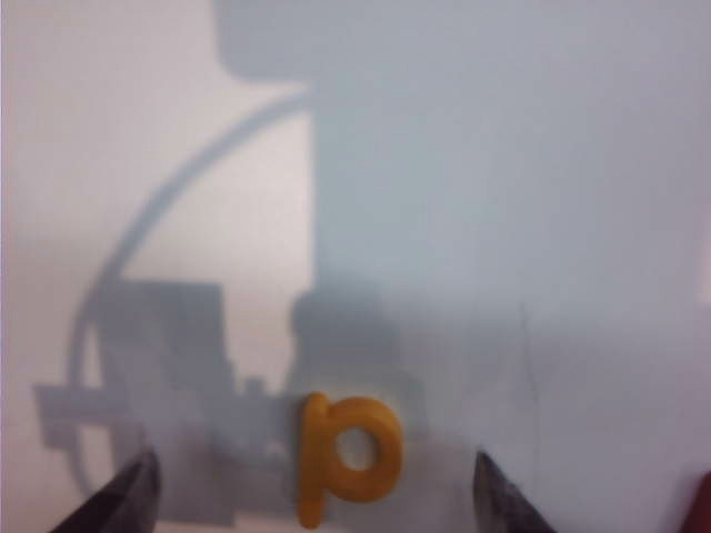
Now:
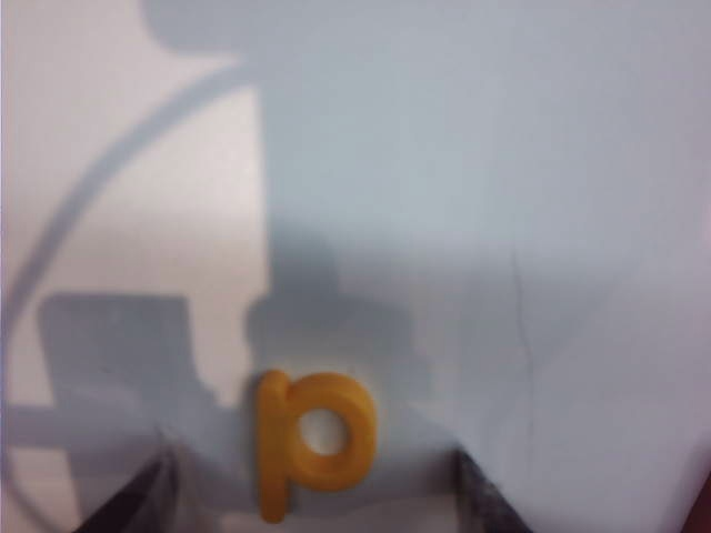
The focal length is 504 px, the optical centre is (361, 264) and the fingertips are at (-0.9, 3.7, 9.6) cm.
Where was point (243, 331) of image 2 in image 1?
[293, 357]
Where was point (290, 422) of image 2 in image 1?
[329, 438]
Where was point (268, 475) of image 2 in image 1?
[307, 485]
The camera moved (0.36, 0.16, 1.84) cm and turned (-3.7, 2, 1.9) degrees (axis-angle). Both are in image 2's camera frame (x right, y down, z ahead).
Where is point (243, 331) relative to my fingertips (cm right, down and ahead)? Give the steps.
Match in image 1: (293, 357)
Lens distortion: small
Corrected for the turn = (293, 357) rotated by (3.7, -2, -1.9) degrees = (278, 327)
Parallax in x = 278 − 243 = 35 px
Pixels from centre = 278 − 361 = -83 px
Depth = (focal length × move right − pixels from centre × move ahead) ÷ parallax = (504 × 0.36 − (-83) × 1.84) ÷ 35 = (181.44 − (-152.72)) ÷ 35 = 334.16 ÷ 35 = 9.5 cm
Right of the camera = (x − centre x) × depth ÷ focal length = (243 − 361) × 9.5 ÷ 504 = -2.2 cm
Down from the camera = (y − centre y) × depth ÷ focal length = (331 − 264) × 9.5 ÷ 504 = 1.3 cm
Offset = (right, down, depth) − fingertips = (-2.2, 1.3, 9.5) − (-0.9, 3.7, 9.6) = (-1.3, -2.4, -0.1) cm
Between the fingers? no
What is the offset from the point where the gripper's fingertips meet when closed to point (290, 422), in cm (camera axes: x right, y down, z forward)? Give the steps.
Match in image 1: (329, 438)
Lens distortion: small
Corrected for the turn = (329, 438) rotated by (3.7, -2, -1.9) degrees = (317, 404)
Parallax in x = 317 − 290 = 27 px
Pixels from centre = 317 − 361 = -44 px
Depth = (focal length × move right − pixels from centre × move ahead) ÷ parallax = (504 × 0.36 − (-44) × 1.84) ÷ 27 = (181.44 − (-80.96)) ÷ 27 = 262.4 ÷ 27 = 9.7 cm
Right of the camera = (x − centre x) × depth ÷ focal length = (290 − 361) × 9.7 ÷ 504 = -1.4 cm
Down from the camera = (y − centre y) × depth ÷ focal length = (422 − 264) × 9.7 ÷ 504 = 3.0 cm
Offset = (right, down, depth) − fingertips = (-1.4, 3.0, 9.7) − (-0.9, 3.7, 9.6) = (-0.5, -0.7, 0.1) cm
Between the fingers? yes
